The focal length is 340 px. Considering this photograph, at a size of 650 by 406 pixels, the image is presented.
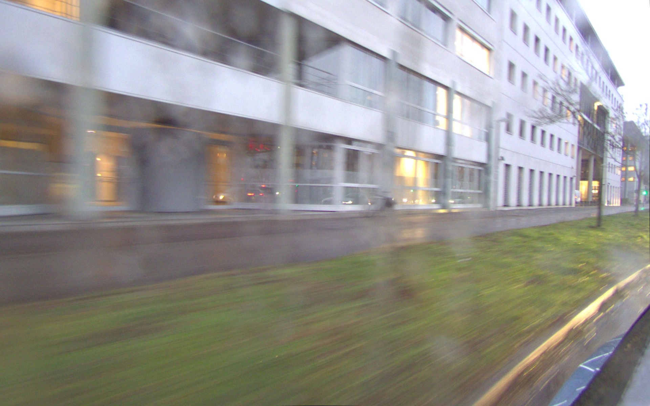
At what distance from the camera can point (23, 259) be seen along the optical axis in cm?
430

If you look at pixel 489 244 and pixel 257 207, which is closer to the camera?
pixel 489 244

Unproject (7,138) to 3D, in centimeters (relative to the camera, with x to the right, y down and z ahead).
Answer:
(-1487, -276, 1595)

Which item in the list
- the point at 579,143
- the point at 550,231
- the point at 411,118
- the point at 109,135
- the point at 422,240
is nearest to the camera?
the point at 411,118

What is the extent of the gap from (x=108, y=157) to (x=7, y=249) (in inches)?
486

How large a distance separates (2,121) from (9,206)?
21.1 ft

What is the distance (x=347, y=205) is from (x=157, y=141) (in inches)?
274

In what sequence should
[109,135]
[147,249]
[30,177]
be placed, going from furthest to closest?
1. [109,135]
2. [30,177]
3. [147,249]

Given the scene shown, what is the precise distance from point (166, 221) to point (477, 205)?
1870 cm

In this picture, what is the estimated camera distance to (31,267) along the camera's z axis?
13.0 feet

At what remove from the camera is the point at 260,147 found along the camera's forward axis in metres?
18.7

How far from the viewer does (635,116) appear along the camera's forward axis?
20.6 meters

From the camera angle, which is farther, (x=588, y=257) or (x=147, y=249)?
(x=588, y=257)

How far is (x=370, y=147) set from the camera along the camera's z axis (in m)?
15.2

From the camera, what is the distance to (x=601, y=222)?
14261 millimetres

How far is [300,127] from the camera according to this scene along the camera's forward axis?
1153cm

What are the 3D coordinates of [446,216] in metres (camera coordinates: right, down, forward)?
(5.33, 0.72, 14.26)

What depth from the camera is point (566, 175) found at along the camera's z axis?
112 ft

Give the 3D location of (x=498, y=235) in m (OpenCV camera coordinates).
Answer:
(4.61, 0.91, 8.71)

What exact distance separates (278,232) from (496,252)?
4544 millimetres

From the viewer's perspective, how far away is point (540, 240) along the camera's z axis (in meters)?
8.66

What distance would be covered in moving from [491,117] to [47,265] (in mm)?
23127

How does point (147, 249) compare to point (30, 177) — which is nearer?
point (147, 249)
